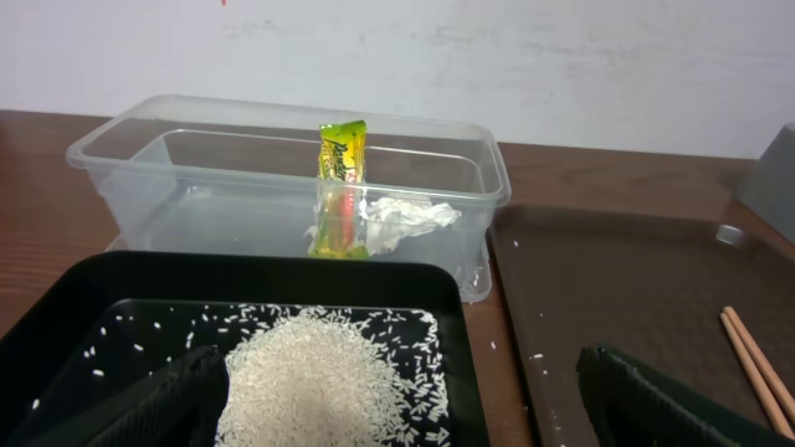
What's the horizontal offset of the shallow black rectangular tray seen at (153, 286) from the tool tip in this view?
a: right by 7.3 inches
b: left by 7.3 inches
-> b
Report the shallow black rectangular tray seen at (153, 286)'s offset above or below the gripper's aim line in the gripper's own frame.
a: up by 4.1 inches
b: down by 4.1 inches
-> b
